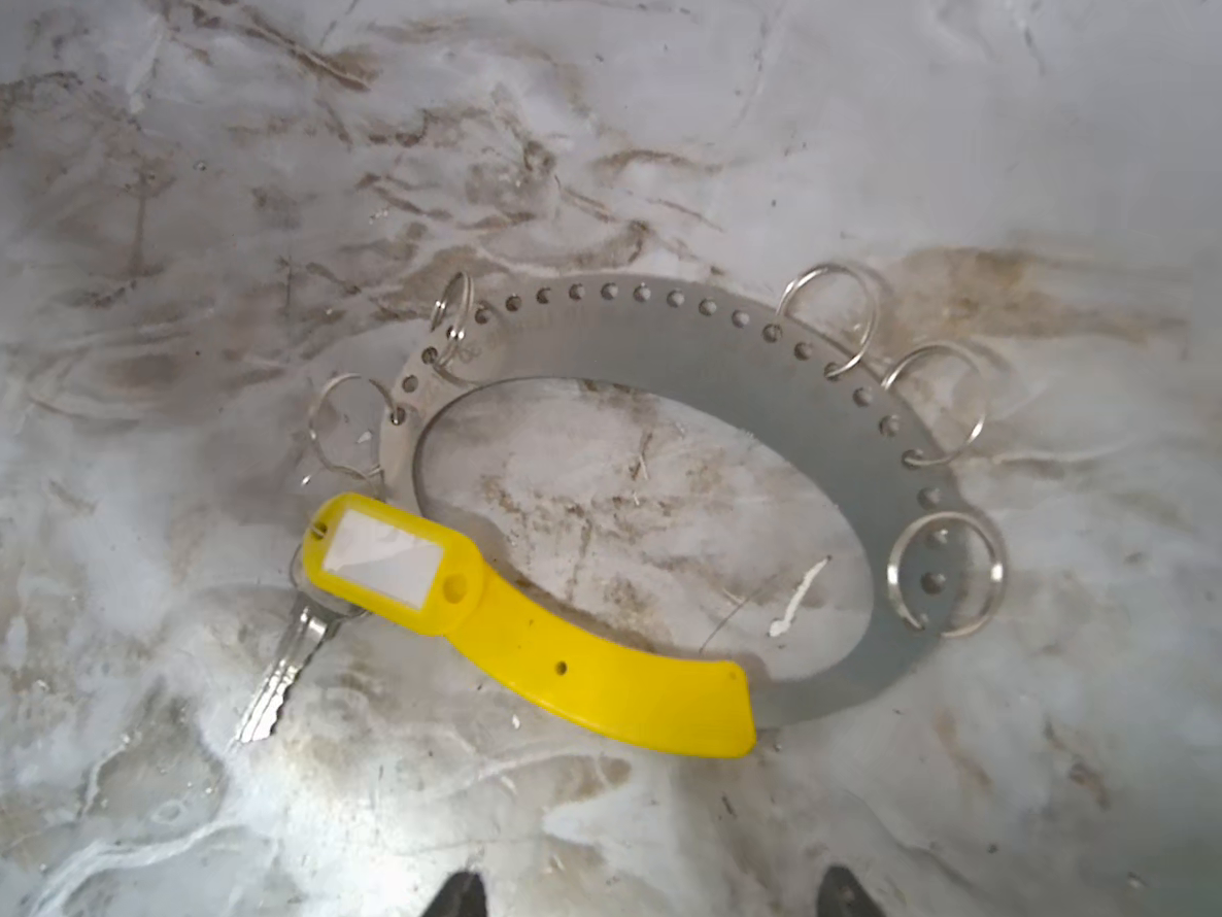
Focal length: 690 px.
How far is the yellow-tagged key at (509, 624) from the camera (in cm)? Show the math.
Real size ≈ 11.1 cm
Edges: (309, 529), (753, 740)
Size in pixels = √((753 − 309)² + (740 − 529)²) = 492 px
Distance = focal length × real size / size in pixels = 690 × 11.1 / 492 = 15.6 cm
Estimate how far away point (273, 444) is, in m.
0.177
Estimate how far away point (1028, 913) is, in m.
0.125
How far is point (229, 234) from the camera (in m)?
0.196
